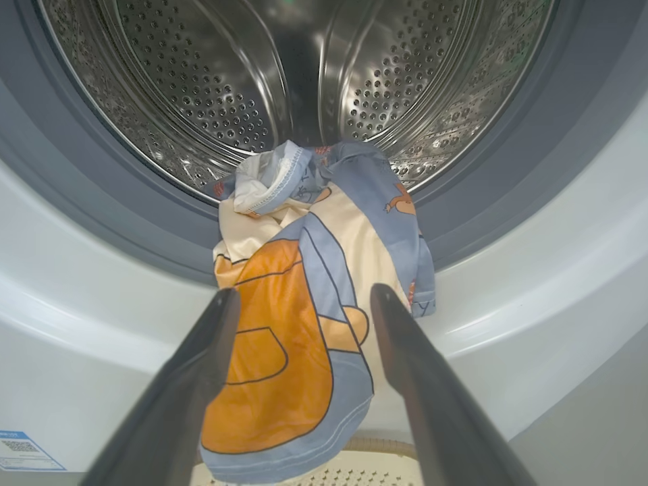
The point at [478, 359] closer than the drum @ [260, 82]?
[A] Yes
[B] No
[A] Yes
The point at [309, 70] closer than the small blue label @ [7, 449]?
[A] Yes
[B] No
[B] No
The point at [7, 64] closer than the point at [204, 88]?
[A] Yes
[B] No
[A] Yes
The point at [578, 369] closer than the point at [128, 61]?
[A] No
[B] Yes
[B] Yes
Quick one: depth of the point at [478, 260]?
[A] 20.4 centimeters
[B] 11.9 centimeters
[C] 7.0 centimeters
[A] 20.4 centimeters
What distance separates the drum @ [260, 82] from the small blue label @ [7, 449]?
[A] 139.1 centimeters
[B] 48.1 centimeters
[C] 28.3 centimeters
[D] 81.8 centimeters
[B] 48.1 centimeters
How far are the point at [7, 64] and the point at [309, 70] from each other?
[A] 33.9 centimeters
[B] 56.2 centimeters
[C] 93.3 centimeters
[A] 33.9 centimeters
